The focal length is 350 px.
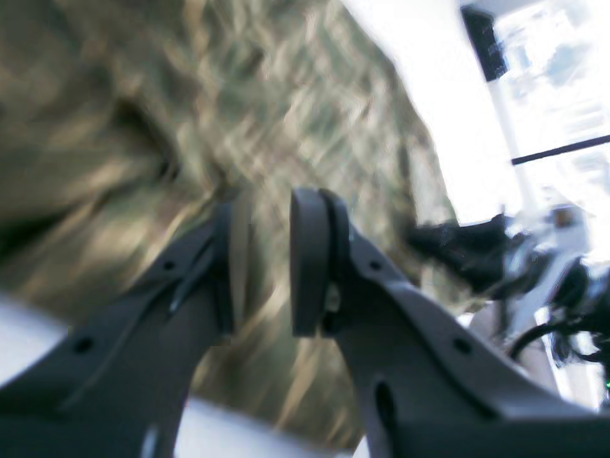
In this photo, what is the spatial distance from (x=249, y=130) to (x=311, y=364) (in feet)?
0.597

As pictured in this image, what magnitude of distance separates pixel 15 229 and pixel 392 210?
0.336 meters

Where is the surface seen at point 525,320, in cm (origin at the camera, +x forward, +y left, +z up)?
(32.9, -19.9, -8.4)

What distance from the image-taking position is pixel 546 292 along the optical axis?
33.0 centimetres

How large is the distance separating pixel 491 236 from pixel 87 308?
1.113ft

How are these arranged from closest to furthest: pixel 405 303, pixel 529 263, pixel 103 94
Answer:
pixel 405 303 → pixel 103 94 → pixel 529 263

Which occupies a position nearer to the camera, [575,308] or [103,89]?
[103,89]

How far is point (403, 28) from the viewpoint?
0.506m

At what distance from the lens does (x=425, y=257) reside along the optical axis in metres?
0.378

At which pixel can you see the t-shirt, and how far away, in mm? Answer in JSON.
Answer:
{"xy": [119, 127], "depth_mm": 189}

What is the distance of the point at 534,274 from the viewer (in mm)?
331

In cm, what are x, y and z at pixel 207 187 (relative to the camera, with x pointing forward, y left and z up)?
(22.9, 6.6, 2.8)

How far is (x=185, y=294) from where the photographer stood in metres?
0.076

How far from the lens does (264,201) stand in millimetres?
263

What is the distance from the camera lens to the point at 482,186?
0.625m

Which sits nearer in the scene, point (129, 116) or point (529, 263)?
point (129, 116)

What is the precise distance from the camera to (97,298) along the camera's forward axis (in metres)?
0.170

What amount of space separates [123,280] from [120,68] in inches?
4.82
